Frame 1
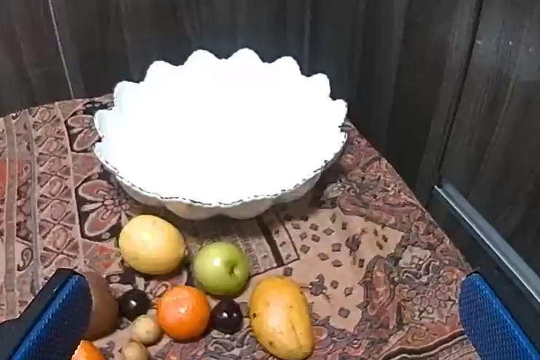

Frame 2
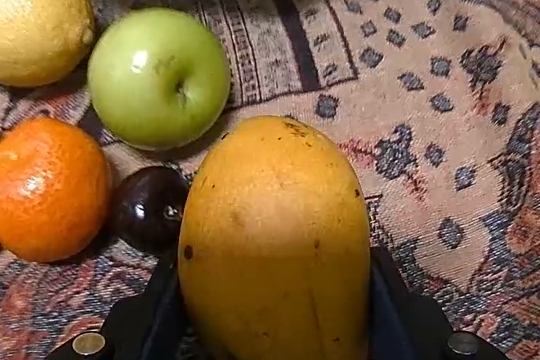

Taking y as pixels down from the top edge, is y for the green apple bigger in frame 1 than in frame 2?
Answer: yes
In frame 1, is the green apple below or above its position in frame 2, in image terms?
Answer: below
